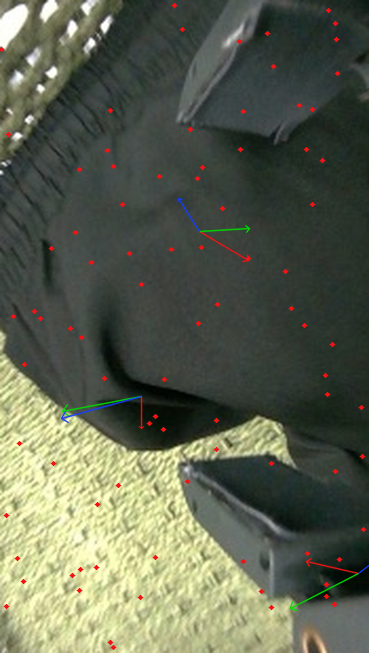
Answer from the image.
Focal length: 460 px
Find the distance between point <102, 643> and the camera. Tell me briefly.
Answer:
Roughly 0.237 m from the viewpoint.
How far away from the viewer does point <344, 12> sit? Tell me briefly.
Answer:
0.066 m or so.
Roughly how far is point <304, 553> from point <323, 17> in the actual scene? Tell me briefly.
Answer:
Roughly 0.078 m.
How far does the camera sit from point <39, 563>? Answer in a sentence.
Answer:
It's about 0.247 m away.
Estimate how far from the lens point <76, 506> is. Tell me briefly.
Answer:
Somewhere near 0.235 m.
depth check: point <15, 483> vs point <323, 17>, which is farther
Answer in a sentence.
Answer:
It's point <15, 483>.
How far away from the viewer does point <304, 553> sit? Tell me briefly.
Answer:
Close to 0.068 m.
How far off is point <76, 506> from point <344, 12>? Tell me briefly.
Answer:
About 0.233 m apart.
